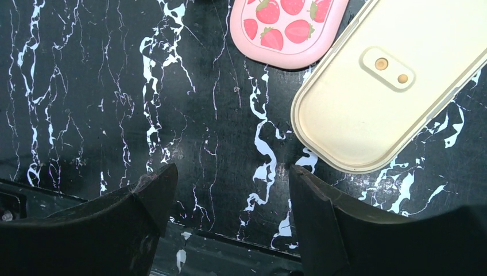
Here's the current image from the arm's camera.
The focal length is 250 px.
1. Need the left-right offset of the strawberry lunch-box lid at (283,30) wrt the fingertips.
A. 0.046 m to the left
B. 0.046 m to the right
B. 0.046 m to the right
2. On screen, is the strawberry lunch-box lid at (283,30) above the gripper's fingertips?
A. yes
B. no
A. yes
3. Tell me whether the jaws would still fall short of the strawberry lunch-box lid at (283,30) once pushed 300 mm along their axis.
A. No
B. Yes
A. No
